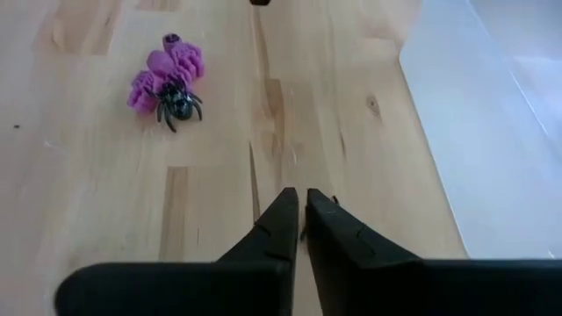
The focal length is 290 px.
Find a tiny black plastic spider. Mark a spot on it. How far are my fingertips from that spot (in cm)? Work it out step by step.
Where the fingertips would meet: pixel (305, 207), depth ≈ 10.9 cm
Tiny black plastic spider: pixel (178, 100), depth ≈ 15.7 cm
Forward = object depth - fingertip depth = 15.7 - 10.9 = 4.8 cm
Right of the fingertips ≈ -6.5 cm
Down from the fingertips ≈ -5.0 cm
Total distance = √(forward² + right² + down²) = √(4.8² + (-6.5)² + (-5.0)²) = 9.5 cm
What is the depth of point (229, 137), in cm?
16.3
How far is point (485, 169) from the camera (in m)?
0.177
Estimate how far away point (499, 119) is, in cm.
20.1
